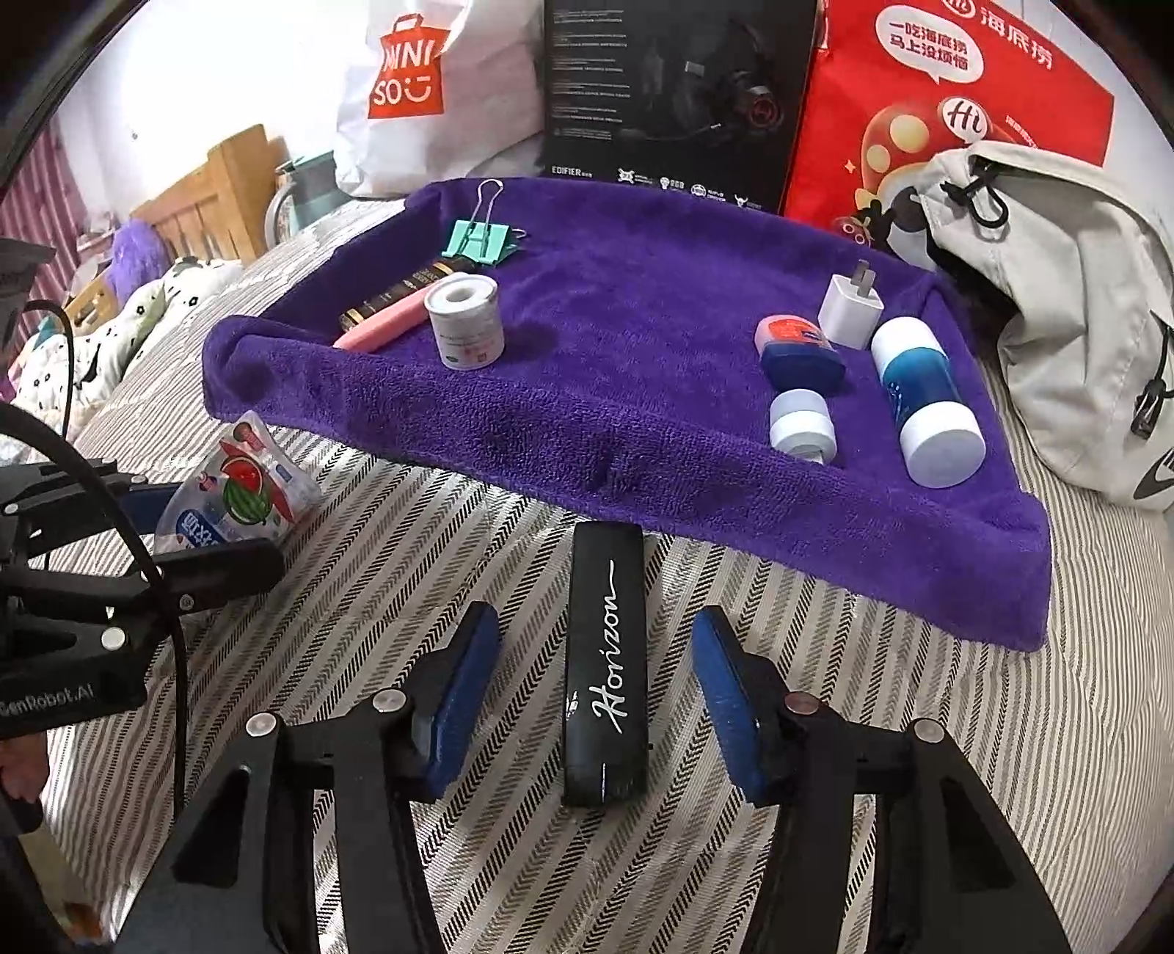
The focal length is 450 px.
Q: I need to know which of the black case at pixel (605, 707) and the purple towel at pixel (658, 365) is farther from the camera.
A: purple towel
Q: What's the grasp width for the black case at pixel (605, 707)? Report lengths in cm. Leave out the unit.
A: 2.0
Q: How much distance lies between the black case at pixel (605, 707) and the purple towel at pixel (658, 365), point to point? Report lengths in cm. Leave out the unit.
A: 13.3
